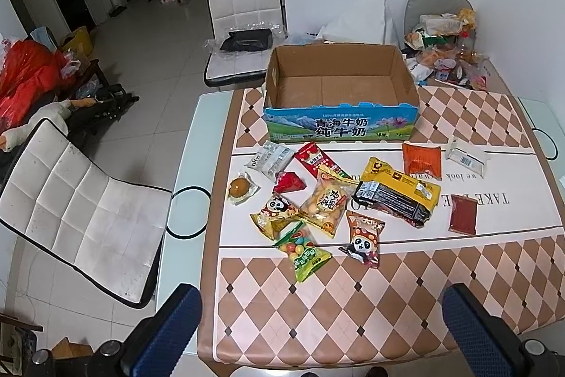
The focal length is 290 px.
In standard pixel coordinates, does the orange packet at (422, 160) have a smaller x-coordinate than the small red triangular pack at (290, 182)?
Answer:
no
When the biscuit pouch and the flat dark-red sachet at (463, 213) are slid together sideways, which edge of the flat dark-red sachet at (463, 213) makes contact, left or right?
Answer:
left
If the arm picks up objects in order from the right of the image to the left, which does it grab first, the flat dark-red sachet at (463, 213) or the small red triangular pack at (290, 182)?
Answer:
the flat dark-red sachet
